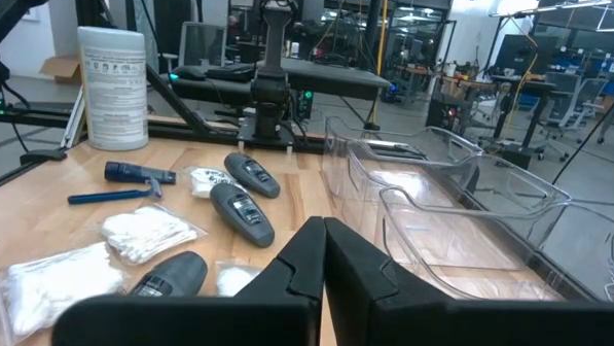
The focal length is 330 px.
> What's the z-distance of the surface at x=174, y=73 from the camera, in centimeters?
111.3 centimeters
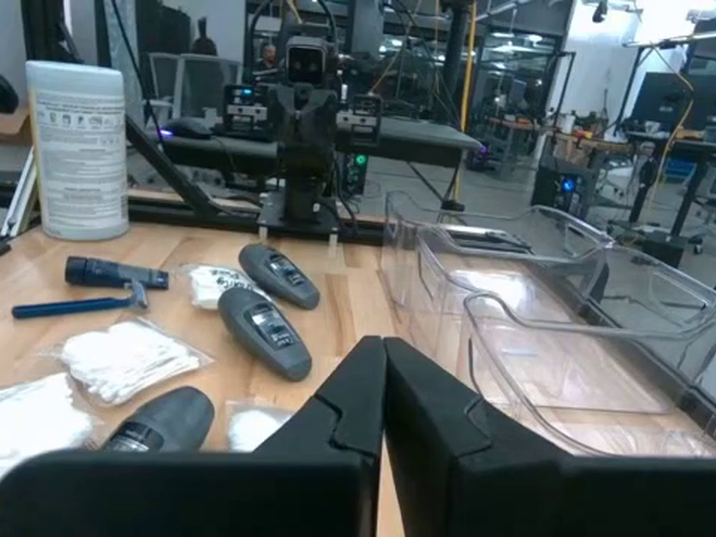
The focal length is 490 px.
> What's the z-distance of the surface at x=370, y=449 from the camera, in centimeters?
6.0 centimeters
